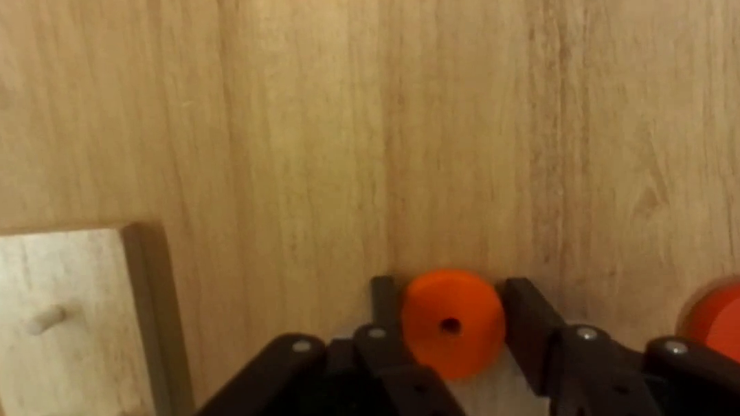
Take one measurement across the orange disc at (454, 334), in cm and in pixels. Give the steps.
True span ≈ 3.6 cm
Edge pixels: (446, 269), (460, 379)
Span in the image = √((460 - 446)² + (379 - 269)²) = 111 px
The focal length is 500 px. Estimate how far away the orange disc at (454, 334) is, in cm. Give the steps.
Distance = focal length · true span / span in the image = 500 · 3.6 / 111 = 16.2 cm
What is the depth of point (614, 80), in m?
0.152
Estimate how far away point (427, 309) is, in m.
0.160
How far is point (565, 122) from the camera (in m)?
0.156
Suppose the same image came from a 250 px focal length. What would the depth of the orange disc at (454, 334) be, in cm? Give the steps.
Distance = focal length · true span / span in the image = 250 · 3.6 / 111 = 8.1 cm
